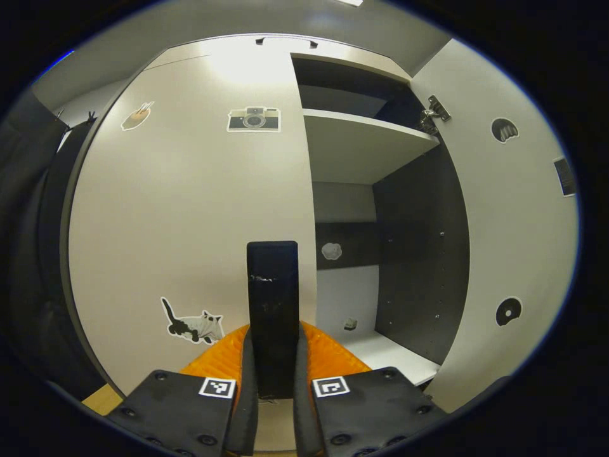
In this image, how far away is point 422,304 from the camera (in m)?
0.32

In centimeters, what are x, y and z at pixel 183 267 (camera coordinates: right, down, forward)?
(-9.2, 3.5, 13.3)

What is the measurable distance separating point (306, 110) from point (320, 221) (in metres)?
0.29

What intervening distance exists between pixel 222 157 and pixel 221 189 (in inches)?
1.36

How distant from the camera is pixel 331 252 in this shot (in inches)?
18.38

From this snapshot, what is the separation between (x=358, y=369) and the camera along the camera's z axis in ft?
0.23

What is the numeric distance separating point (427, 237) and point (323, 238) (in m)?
0.23

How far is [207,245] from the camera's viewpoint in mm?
140

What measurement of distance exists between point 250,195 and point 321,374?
14.3 cm

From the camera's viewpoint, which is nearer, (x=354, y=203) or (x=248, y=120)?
(x=248, y=120)

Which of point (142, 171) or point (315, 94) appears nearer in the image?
point (142, 171)

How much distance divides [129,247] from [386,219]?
47.3 cm

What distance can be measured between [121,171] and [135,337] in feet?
0.61

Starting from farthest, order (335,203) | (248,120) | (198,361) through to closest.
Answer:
1. (335,203)
2. (248,120)
3. (198,361)

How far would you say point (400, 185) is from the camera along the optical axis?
392 mm

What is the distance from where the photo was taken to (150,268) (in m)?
0.13

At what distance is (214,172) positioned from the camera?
0.15m

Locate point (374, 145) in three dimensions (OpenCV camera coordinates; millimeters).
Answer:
(126, -159, 309)

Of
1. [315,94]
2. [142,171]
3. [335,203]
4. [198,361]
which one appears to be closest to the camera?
[198,361]

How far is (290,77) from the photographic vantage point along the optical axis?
0.610 feet

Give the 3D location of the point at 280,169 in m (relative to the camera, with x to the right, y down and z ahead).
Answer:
(-0.018, -0.055, 0.160)

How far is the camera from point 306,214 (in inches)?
6.22

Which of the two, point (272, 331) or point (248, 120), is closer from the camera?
point (272, 331)
